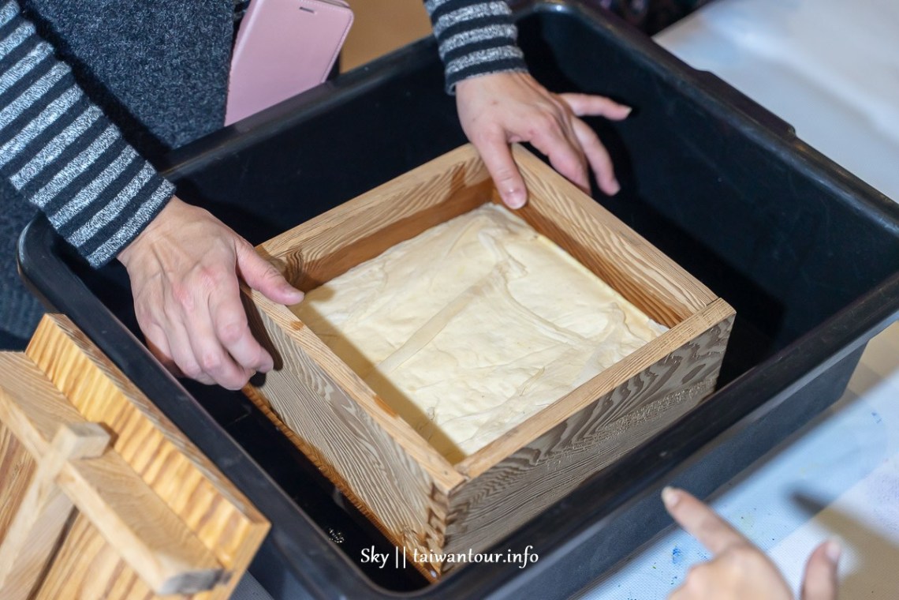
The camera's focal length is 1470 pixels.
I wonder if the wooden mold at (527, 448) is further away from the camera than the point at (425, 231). no
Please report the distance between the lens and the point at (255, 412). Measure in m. 1.27 meters
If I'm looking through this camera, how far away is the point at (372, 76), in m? 1.34 meters
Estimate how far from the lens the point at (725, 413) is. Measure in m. 1.06 meters
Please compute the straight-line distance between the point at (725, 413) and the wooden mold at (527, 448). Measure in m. 0.15 meters
